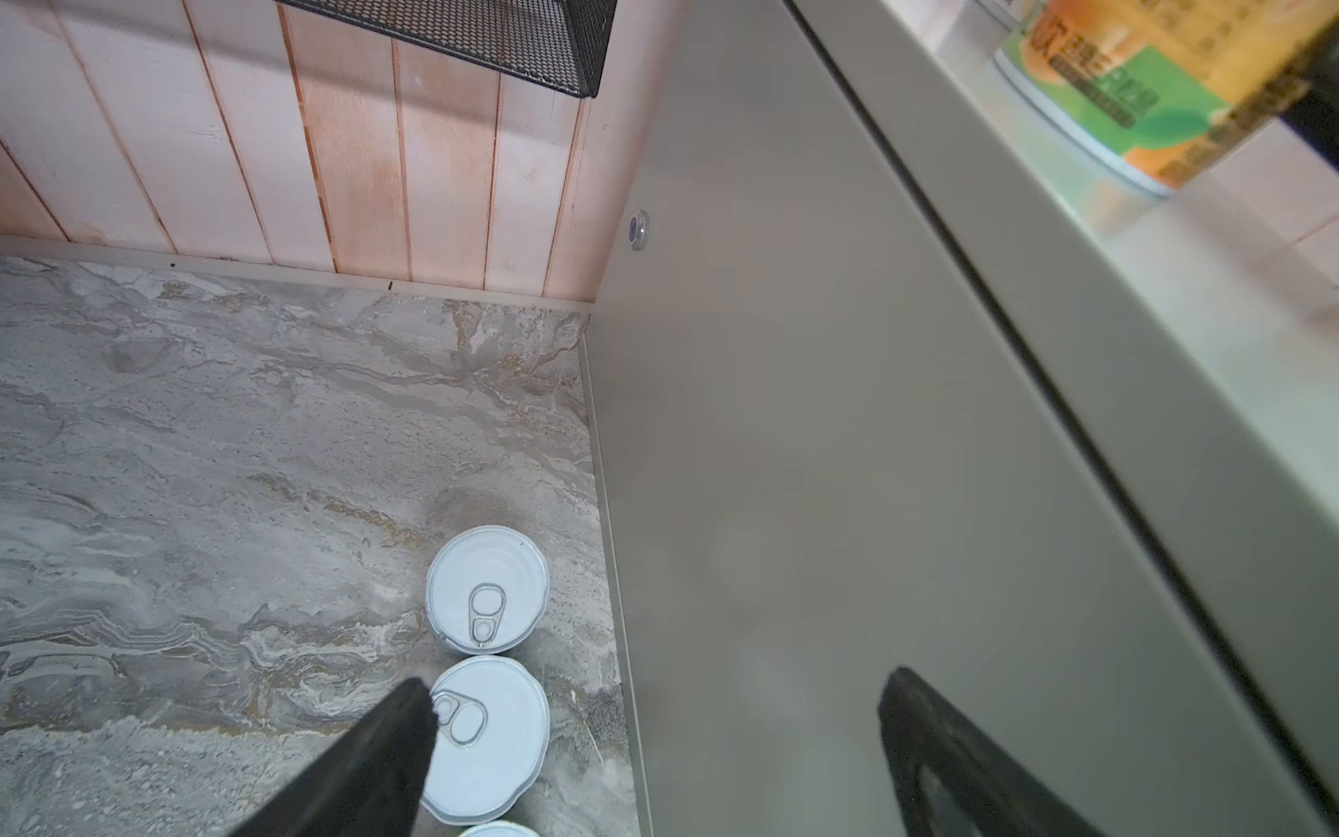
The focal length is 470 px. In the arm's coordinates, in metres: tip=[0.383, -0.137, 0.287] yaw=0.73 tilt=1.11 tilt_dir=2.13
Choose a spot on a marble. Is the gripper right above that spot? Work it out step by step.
Marble: at (258, 443)
Where the gripper would land: (524, 760)
Offset right in the picture ≈ -0.216 m
Offset up in the picture ≈ 0.184 m
Picture right, in the arm's axes = (cos(yaw), sin(yaw)) = (cos(0.73), sin(0.73)) = (0.745, 0.667)
Picture up, in the arm's axes = (-sin(yaw), cos(yaw)) = (-0.667, 0.745)
Move = offset right × picture right + offset up × picture up = -0.216 × (0.745, 0.667) + 0.184 × (-0.667, 0.745) = (-0.284, -0.007) m
Target = tip + move = (0.383, -0.137) + (-0.284, -0.007) = (0.099, -0.144) m
Distance to move = √((-0.284)² + (-0.007)²) = 0.284 m
Lined up (within 0.02 m)? 0.284 ≥ 0.02, so no
